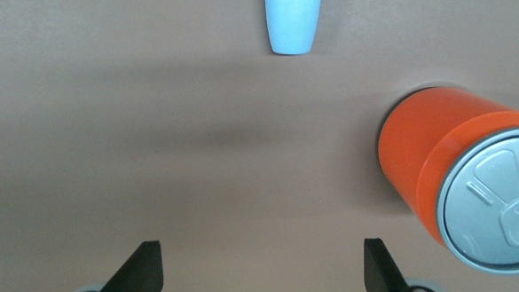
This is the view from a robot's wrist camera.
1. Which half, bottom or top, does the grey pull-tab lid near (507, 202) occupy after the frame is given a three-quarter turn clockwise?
top
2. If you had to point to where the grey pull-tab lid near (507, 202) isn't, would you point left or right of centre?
left
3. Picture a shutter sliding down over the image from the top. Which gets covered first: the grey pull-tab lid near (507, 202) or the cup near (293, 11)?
the cup
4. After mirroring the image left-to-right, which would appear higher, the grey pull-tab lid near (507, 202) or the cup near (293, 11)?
the cup
